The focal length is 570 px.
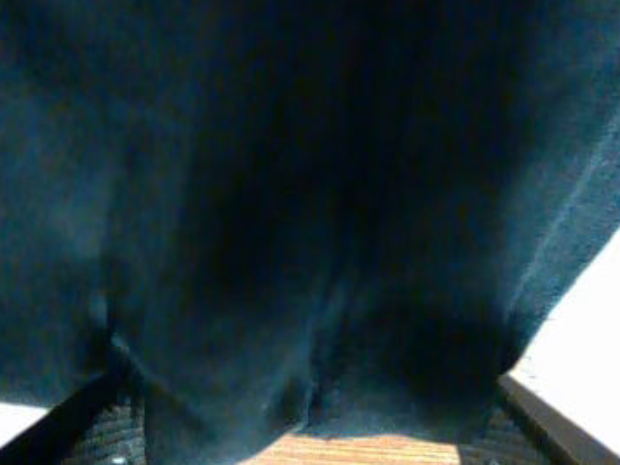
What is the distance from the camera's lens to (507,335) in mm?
89

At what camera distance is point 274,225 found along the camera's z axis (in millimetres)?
83

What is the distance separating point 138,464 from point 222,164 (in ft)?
0.161

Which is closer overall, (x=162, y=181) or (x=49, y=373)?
(x=162, y=181)

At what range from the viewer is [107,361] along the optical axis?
104 mm

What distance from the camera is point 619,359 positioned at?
0.085m

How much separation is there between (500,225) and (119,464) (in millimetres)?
63

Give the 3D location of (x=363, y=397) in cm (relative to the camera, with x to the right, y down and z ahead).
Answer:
(0.9, 2.9, 9.9)

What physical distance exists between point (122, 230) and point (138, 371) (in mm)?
23

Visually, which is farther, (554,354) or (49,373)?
(49,373)

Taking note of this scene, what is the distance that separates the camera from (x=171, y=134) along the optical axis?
75mm

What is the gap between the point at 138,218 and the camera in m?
0.085

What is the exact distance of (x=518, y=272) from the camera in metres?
0.081

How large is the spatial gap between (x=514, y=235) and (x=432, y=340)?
0.075ft

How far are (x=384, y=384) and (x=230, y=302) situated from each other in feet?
0.099

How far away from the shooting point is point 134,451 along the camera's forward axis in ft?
0.280

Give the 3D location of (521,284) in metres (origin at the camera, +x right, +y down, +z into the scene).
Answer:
(0.031, 0.008, 0.083)

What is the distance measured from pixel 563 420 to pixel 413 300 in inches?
1.03

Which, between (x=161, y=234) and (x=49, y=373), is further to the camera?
(x=49, y=373)

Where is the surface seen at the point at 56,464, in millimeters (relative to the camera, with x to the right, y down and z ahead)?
(-28, 25, 61)

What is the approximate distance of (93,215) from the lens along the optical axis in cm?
8.7
